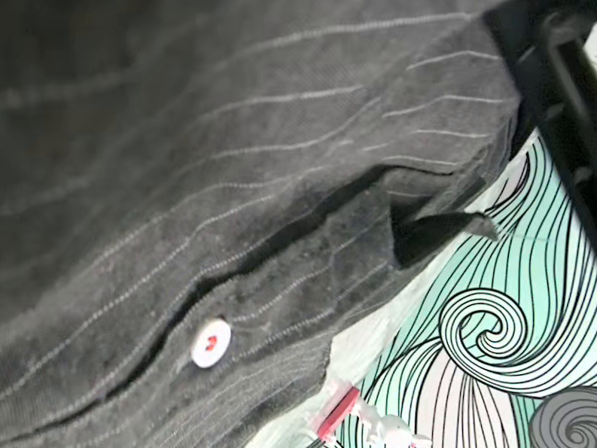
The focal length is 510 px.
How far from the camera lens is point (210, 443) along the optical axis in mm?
210

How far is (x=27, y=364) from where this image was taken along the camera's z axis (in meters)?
0.09

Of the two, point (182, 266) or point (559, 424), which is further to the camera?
point (559, 424)

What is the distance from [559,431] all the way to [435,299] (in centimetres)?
20.2

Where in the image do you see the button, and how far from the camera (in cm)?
(208, 342), 13.4 cm

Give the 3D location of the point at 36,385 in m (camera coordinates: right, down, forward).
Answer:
(-0.050, 0.030, 0.090)

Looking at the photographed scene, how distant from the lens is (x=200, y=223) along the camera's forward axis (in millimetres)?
107

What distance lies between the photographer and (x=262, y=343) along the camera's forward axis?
0.15 meters

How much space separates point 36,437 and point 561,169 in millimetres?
137

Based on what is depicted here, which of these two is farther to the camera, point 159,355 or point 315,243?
point 315,243

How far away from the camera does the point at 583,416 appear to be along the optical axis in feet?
2.58

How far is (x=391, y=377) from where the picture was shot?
86.8cm

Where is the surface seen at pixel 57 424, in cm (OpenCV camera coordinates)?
(-5.1, 4.0, 10.2)

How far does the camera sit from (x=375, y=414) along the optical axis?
735 millimetres

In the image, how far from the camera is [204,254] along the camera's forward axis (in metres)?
0.12

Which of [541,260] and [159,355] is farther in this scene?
[541,260]

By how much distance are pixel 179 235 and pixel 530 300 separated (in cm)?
77.2
